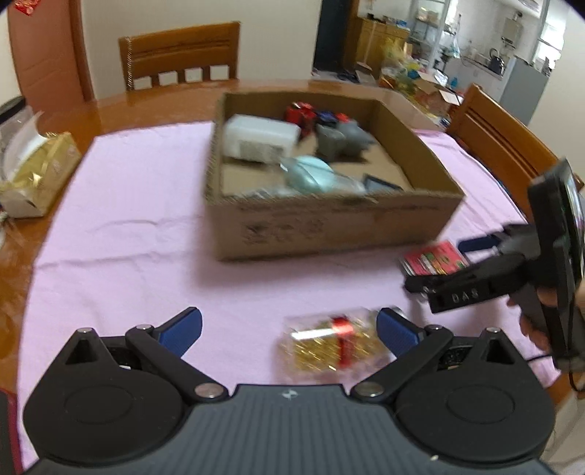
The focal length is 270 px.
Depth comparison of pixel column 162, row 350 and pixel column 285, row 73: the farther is pixel column 285, row 73.
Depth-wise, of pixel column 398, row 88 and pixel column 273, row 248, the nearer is pixel column 273, row 248.
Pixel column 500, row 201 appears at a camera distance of 366 mm.
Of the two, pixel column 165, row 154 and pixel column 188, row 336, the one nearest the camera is pixel column 188, row 336.
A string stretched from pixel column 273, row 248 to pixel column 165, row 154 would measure 232 mm.
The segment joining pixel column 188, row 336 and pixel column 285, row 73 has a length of 2209 mm.
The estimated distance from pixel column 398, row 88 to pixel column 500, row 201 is 3325 mm.
